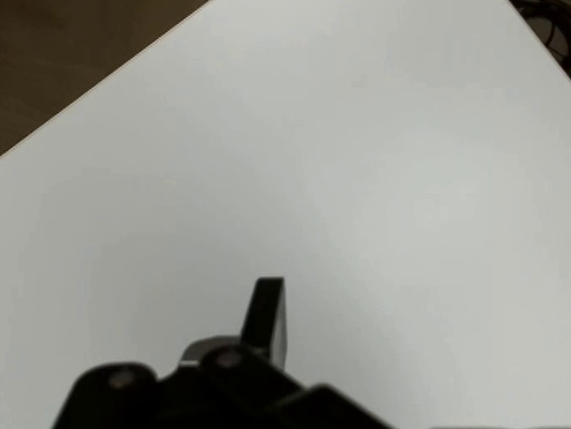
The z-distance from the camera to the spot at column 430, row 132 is 48.3cm.
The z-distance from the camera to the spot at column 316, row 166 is 49.2cm.
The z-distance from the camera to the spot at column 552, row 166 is 47.1cm.
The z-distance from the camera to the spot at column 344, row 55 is 49.5cm.
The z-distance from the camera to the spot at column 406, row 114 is 48.6cm.
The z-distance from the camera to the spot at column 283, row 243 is 49.1cm.
